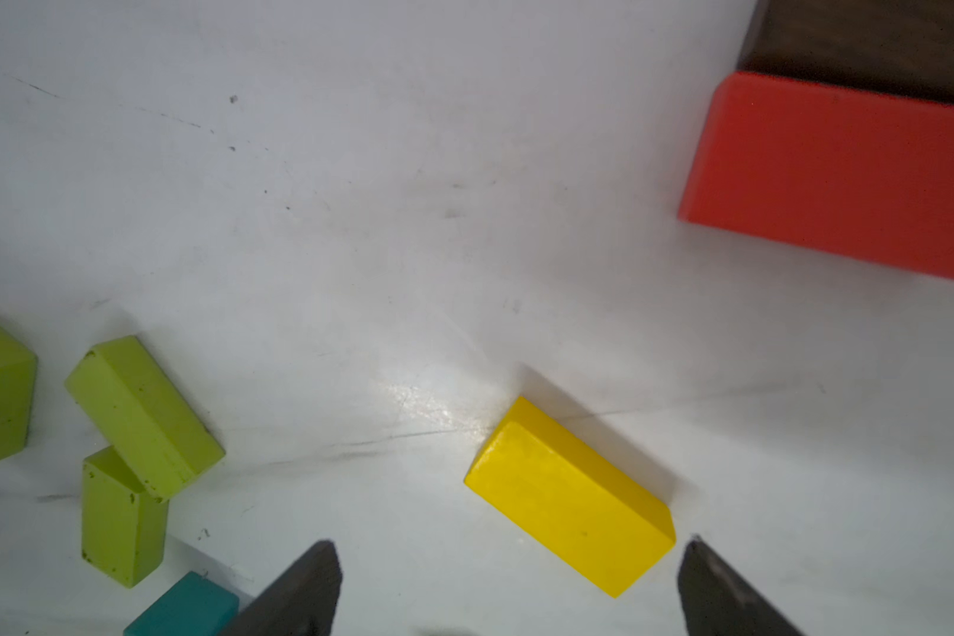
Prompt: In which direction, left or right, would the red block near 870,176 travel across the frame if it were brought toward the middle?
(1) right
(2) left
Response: 2

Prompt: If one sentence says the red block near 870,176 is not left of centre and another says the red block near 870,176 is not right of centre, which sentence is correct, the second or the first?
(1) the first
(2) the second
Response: 1

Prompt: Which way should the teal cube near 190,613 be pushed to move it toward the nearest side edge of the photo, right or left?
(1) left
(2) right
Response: 1

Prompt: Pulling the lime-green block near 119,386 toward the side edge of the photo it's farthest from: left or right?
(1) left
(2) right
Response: 2

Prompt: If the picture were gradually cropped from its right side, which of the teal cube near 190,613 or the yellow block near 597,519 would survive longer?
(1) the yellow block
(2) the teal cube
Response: 2

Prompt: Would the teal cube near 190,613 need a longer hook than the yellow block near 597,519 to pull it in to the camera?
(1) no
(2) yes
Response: 2

